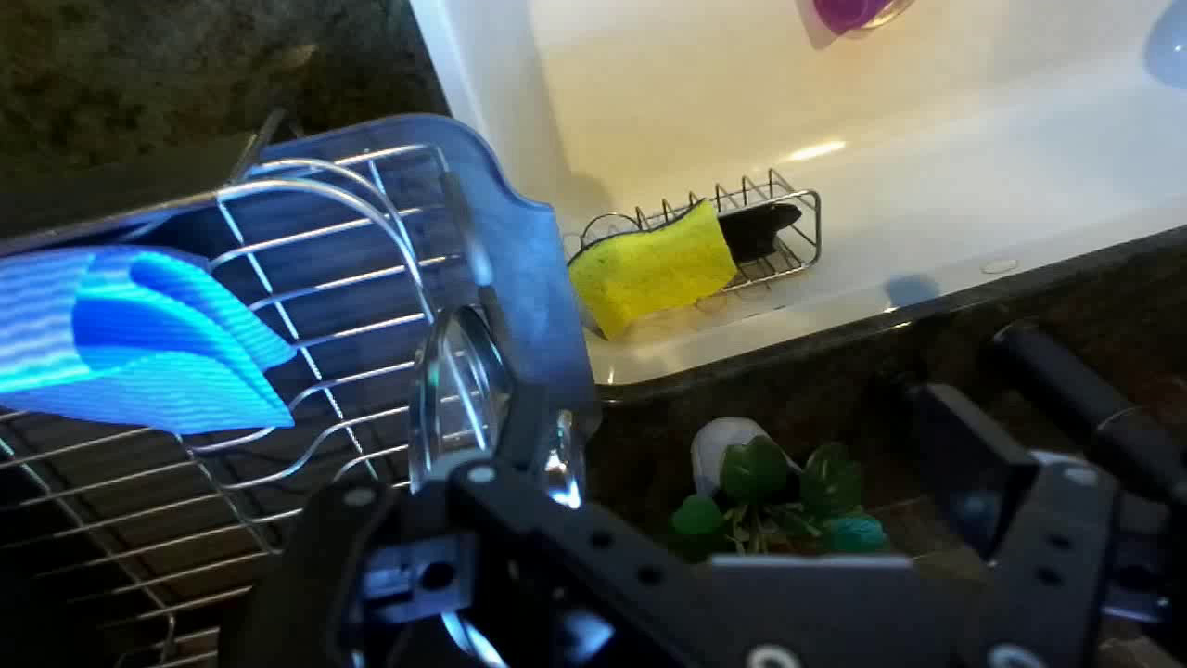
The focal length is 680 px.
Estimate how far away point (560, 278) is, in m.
0.404
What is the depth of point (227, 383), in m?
0.297
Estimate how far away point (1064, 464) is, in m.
0.118
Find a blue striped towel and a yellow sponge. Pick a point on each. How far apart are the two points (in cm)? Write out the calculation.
Blue striped towel: at (134, 344), depth ≈ 25.0 cm
Yellow sponge: at (644, 272), depth ≈ 51.1 cm
Difference across the image ≈ 21.2 cm
Depth difference = 51.1 - 25.0 = 26.1 cm
Distance = sqrt(difference across the image^2 + depth difference^2) = sqrt(21.2^2 + 26.1^2) = 33.6 cm
